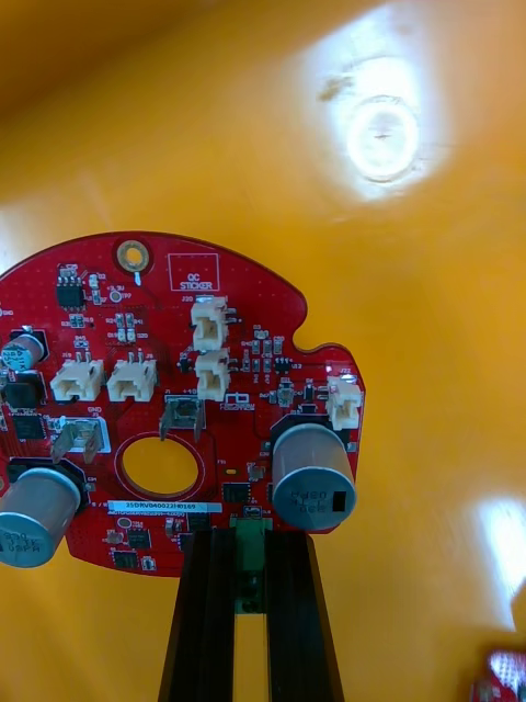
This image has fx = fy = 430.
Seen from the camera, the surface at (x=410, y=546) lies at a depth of 14.1 cm.
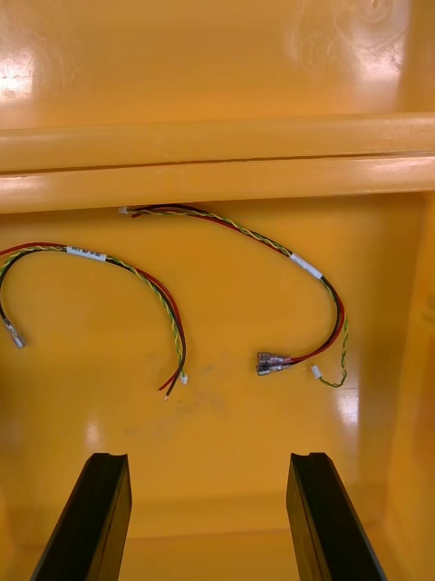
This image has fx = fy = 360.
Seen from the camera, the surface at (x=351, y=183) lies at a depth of 14.8 cm.
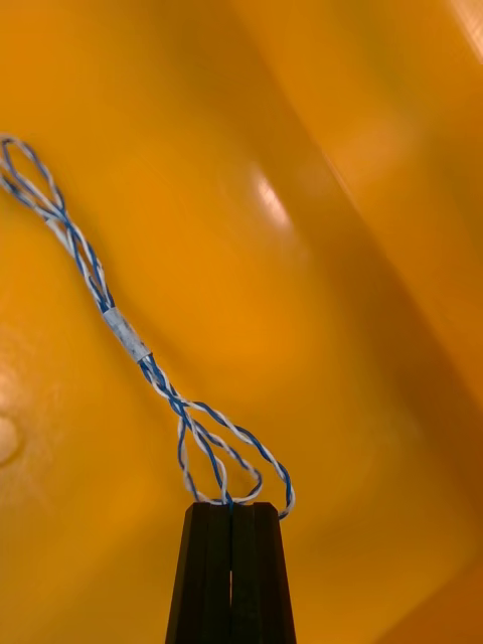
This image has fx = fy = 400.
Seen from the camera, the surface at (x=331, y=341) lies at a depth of 14.6 cm.
